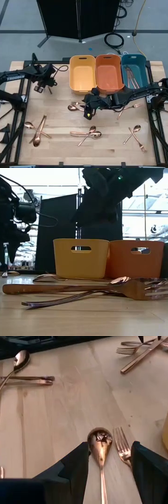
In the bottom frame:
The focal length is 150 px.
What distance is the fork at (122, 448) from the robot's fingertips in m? 0.151 m.
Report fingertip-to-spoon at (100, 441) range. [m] 0.150 m.
